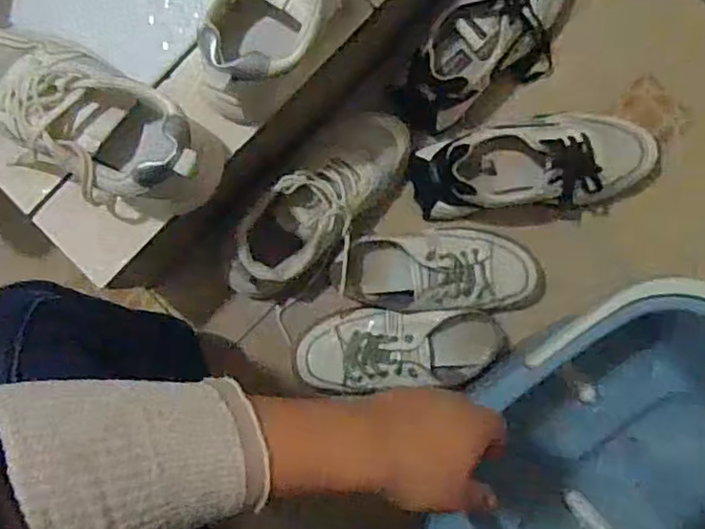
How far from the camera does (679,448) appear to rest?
75.0 centimetres

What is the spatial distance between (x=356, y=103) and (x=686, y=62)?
15.87 inches

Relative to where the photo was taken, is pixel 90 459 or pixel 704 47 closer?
pixel 90 459

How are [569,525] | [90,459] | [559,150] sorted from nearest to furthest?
[90,459]
[559,150]
[569,525]

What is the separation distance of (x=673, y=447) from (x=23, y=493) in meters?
0.705

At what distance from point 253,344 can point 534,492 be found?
0.380 m

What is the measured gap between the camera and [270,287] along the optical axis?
2.409ft

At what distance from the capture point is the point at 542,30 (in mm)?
748

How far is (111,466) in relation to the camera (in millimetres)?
264

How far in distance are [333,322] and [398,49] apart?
1.068 feet

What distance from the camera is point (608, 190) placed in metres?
0.743

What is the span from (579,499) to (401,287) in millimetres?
329

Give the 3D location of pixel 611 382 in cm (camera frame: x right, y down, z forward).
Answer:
(29.0, 13.3, 78.1)

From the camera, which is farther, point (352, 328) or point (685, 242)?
point (685, 242)

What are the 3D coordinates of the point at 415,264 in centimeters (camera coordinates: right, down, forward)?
(6.7, -0.1, 73.3)

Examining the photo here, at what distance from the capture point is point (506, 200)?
2.362 feet

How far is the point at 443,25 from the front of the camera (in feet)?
2.339

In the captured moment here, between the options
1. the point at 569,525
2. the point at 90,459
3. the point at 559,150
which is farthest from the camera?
the point at 569,525

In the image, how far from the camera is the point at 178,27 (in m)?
0.599

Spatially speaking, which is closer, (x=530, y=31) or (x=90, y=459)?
(x=90, y=459)

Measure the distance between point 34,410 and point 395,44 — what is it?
607 mm

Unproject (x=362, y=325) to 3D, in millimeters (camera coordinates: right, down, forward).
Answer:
(9, 69, 745)

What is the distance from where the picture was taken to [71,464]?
0.830 ft
